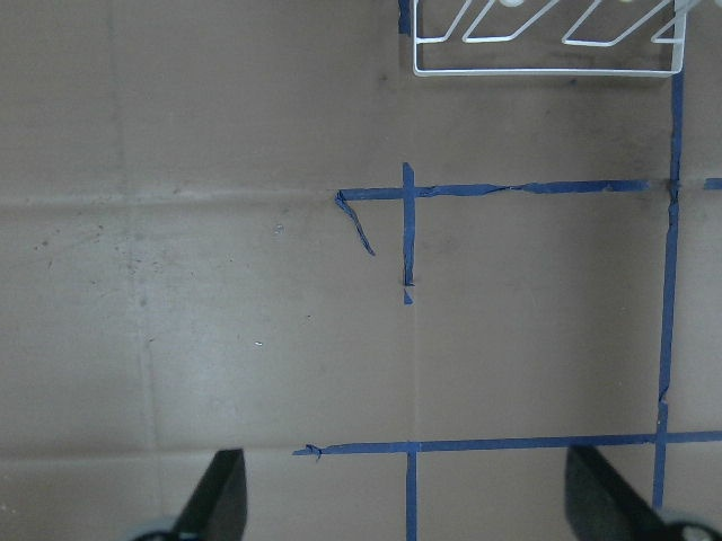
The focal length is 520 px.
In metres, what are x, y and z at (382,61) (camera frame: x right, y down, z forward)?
(0.014, -0.179, 0.454)

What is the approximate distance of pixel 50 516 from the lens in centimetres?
50.8

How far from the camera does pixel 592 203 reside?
472 mm

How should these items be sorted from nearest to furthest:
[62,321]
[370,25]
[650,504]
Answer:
[370,25], [62,321], [650,504]

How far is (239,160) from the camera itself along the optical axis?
1.524 feet

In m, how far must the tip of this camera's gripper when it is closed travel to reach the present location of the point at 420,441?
0.36

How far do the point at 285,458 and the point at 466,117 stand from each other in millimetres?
360

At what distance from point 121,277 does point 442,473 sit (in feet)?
1.17

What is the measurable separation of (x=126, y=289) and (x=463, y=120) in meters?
0.34

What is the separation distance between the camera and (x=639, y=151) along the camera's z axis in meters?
0.47

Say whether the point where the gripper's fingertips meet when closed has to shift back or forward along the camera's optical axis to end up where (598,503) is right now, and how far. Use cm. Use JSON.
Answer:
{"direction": "back", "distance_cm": 3.4}

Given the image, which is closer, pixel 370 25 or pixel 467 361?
pixel 370 25

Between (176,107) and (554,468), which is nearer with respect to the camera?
(176,107)

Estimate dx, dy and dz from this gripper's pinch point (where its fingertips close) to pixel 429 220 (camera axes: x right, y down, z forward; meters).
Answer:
(0.045, -0.103, 0.314)

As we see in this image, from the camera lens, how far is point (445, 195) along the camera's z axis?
0.47 meters

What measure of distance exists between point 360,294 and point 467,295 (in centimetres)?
9.9

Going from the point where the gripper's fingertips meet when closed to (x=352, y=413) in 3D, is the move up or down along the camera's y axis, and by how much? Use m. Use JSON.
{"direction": "down", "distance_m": 0.079}

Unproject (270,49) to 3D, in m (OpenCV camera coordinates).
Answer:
(-0.084, -0.189, 0.452)

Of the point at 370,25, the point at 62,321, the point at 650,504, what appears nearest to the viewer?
the point at 370,25

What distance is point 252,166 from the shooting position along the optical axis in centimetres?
46.5

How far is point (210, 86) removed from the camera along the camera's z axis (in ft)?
1.49

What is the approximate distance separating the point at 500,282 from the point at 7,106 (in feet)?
1.53

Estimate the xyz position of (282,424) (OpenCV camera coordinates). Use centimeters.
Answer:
(-8.1, 15.0, 49.8)

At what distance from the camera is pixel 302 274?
1.571 feet

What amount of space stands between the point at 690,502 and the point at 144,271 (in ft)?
1.88

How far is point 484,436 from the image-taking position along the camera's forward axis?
501mm
